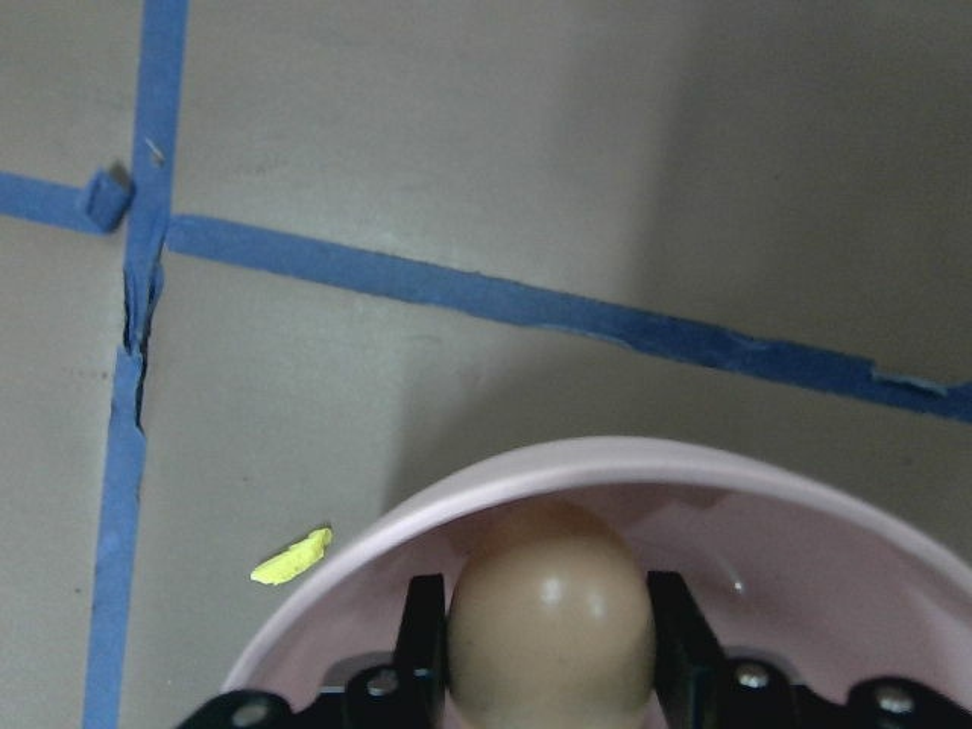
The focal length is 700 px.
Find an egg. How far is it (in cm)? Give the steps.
Location: (552, 626)
Opposite edges: (448, 614), (650, 614)
Apparent size = 650 − 448 = 202 px
True size ≈ 4.0 cm
Depth = focal length × true size ÷ apparent size = 700 × 4.0 ÷ 202 = 13.9 cm
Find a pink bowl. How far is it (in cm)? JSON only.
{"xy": [801, 573], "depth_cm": 16.7}
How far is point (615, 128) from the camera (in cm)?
15.7
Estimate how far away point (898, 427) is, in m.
0.169
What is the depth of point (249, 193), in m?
0.163
